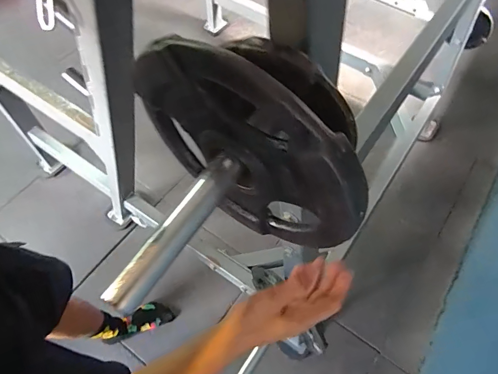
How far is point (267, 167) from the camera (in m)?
0.326
